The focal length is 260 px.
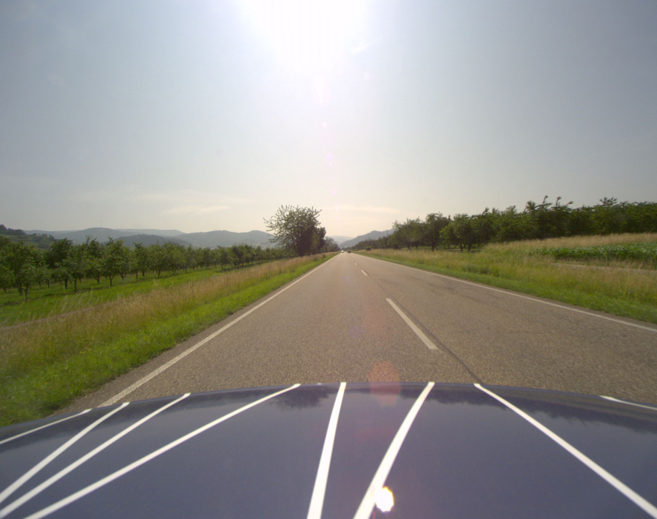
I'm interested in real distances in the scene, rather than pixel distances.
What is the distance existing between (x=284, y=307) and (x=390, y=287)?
4.91 metres

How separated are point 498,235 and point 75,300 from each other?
51290 millimetres

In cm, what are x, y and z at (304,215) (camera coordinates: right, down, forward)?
(-436, -831, 4889)

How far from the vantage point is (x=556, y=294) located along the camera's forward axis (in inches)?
312

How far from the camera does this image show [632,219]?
4548cm

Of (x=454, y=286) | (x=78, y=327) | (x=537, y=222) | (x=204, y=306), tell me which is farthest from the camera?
(x=537, y=222)

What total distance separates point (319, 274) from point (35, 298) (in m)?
24.7

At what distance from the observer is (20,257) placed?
2100cm

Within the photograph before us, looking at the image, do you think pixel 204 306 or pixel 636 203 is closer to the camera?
pixel 204 306

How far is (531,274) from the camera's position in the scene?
11.2 meters

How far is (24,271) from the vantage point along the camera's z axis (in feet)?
69.8

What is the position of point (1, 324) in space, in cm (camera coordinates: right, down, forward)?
(-1800, 355, 1561)

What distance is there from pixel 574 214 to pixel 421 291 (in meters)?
50.7

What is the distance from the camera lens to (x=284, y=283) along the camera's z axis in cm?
1360

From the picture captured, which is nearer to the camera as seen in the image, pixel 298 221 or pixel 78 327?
pixel 78 327

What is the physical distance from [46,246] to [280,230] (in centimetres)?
2917

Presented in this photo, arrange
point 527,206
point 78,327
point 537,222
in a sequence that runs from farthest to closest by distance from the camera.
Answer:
point 527,206
point 537,222
point 78,327

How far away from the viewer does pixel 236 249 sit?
186 ft

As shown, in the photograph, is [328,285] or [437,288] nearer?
[437,288]

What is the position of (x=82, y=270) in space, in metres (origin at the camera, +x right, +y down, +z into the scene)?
(-22.68, 0.95, 25.62)

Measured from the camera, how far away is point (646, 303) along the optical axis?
6.12 metres

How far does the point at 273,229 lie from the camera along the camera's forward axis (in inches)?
2059

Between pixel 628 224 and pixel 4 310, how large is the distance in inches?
3248
